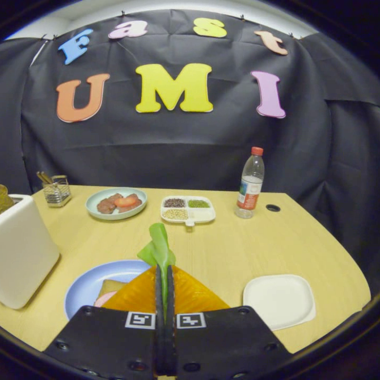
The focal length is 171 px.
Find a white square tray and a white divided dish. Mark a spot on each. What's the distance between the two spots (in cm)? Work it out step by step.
White square tray: at (280, 301), depth ≈ 18.2 cm
White divided dish: at (188, 209), depth ≈ 51.3 cm
Difference across the image ≈ 20.6 cm
Depth difference = 51.3 - 18.2 = 33.1 cm
Distance = sqrt(difference across the image^2 + depth difference^2) = sqrt(20.6^2 + 33.1^2) = 39.0 cm
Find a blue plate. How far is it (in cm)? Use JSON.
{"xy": [87, 285], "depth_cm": 22.4}
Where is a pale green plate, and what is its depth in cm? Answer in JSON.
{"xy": [116, 203], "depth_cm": 52.7}
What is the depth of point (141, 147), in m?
0.759
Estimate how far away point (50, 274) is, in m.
0.244
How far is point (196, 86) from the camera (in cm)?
63.2
